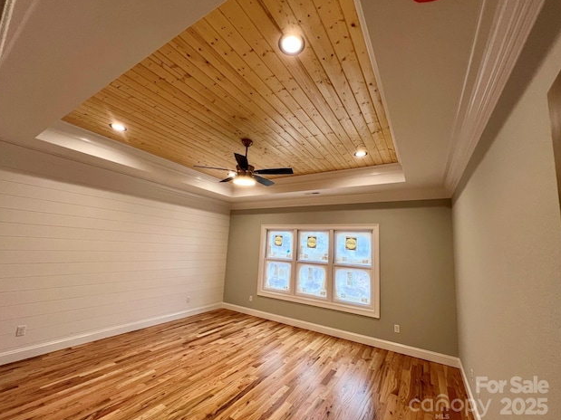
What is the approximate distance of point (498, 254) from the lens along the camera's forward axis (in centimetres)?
157

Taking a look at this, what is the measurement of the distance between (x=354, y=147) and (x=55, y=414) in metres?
3.90

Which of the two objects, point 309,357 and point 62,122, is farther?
point 309,357

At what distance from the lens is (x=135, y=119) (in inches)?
104

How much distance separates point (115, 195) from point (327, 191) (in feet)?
11.2

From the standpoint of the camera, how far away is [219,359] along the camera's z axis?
10.3 ft

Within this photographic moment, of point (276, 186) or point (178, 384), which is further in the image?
point (276, 186)

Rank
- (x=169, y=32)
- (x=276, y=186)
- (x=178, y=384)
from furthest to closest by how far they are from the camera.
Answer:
(x=276, y=186)
(x=178, y=384)
(x=169, y=32)

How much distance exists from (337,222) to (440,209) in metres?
1.59

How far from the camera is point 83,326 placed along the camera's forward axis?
338 cm

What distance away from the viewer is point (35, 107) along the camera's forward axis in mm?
2073

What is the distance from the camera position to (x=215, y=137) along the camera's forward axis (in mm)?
2959

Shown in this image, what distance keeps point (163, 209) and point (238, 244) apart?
1.87 metres

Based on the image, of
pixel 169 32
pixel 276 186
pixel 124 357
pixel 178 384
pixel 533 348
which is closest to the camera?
pixel 533 348

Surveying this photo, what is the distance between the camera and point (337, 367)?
309cm

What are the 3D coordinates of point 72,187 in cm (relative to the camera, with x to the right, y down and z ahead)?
(-284, -30, 334)

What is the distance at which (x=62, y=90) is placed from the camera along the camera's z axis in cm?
185

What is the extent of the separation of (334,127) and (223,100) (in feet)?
3.79

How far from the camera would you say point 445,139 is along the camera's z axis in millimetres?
2194

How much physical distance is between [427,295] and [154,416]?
357 cm

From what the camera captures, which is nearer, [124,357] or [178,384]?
[178,384]

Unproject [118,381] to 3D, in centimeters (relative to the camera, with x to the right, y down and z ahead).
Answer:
(-170, 180, 255)

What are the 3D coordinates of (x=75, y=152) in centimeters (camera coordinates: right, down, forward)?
(-251, -70, 302)
